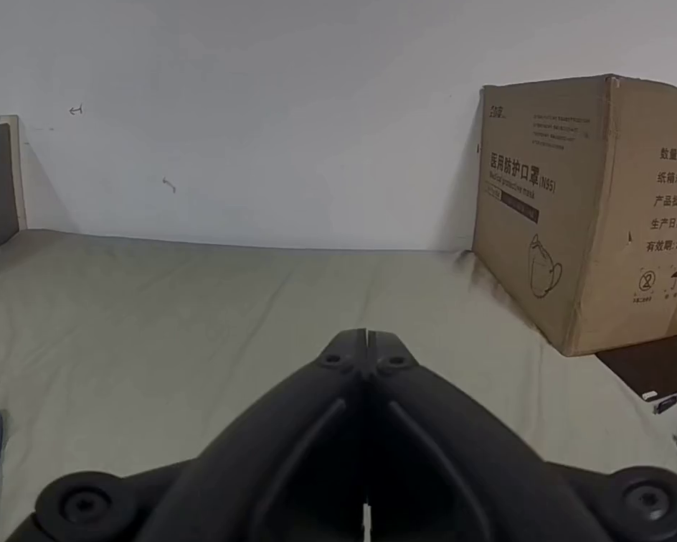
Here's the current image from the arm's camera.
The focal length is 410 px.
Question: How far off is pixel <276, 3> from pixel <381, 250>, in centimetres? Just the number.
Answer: 77.6

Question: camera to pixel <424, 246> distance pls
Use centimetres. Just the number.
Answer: 123.5

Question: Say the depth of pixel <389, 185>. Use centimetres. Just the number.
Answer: 115.9

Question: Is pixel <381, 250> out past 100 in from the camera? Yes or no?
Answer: no

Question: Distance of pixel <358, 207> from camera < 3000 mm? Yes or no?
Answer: yes

